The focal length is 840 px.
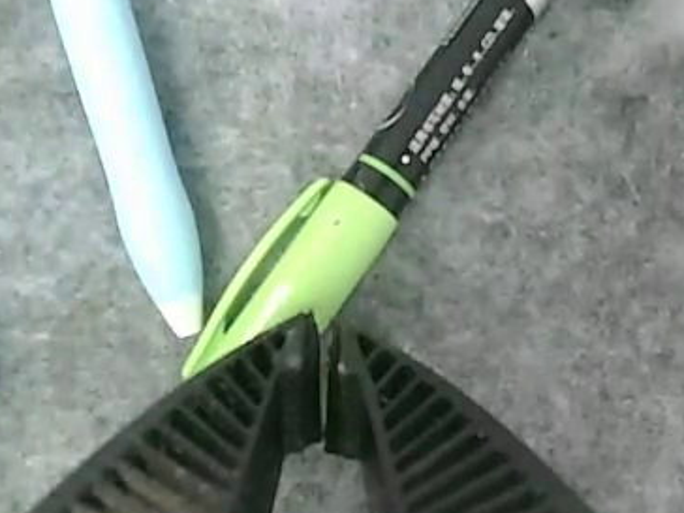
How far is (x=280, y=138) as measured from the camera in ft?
0.46

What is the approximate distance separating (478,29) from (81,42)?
0.06 metres

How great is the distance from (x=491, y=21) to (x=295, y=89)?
0.03 m

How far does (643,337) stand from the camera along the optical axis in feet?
0.46

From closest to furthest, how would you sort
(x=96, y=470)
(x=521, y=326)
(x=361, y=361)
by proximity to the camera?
(x=96, y=470)
(x=361, y=361)
(x=521, y=326)

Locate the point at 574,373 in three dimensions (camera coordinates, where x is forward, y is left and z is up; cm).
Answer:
(13.9, -3.8, -1.9)

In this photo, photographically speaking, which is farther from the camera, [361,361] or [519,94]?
[519,94]

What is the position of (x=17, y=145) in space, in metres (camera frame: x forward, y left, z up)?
(0.136, 0.051, 0.018)

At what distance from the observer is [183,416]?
0.349ft

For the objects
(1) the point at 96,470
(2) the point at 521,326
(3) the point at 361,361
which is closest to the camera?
(1) the point at 96,470

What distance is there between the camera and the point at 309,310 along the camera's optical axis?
0.13 meters

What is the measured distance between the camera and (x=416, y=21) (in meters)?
0.14

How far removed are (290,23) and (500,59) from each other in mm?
35

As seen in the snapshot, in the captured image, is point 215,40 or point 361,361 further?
point 215,40

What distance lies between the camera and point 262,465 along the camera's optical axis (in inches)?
4.15

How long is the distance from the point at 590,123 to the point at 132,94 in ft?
0.25

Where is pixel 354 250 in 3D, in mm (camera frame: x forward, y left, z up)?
(130, -2, 1)

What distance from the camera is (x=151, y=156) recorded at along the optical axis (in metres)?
0.13

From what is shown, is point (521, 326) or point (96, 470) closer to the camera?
point (96, 470)

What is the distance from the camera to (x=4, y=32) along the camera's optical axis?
0.14 metres

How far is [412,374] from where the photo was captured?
0.383ft

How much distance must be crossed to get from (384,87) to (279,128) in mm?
19
